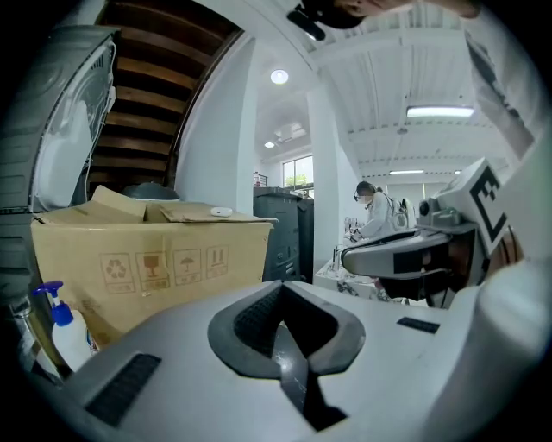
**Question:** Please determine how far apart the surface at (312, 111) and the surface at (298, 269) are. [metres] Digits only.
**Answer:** 1.69

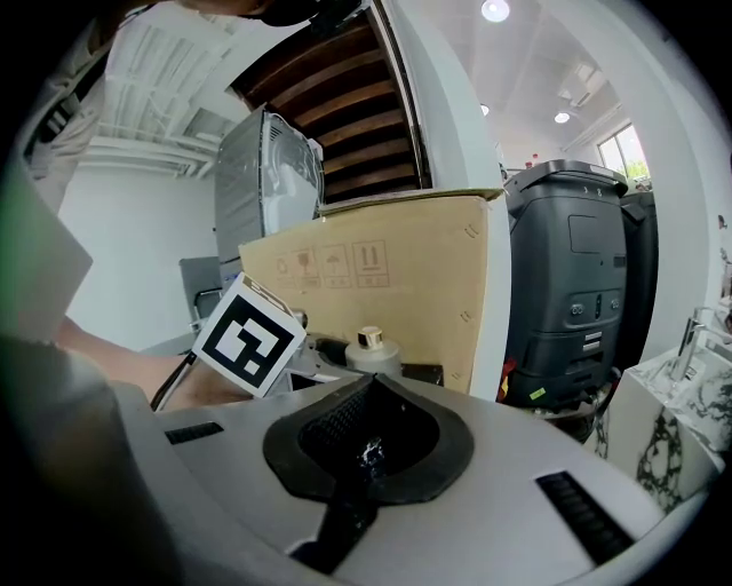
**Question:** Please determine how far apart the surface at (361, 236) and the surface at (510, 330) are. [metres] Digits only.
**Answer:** 0.71

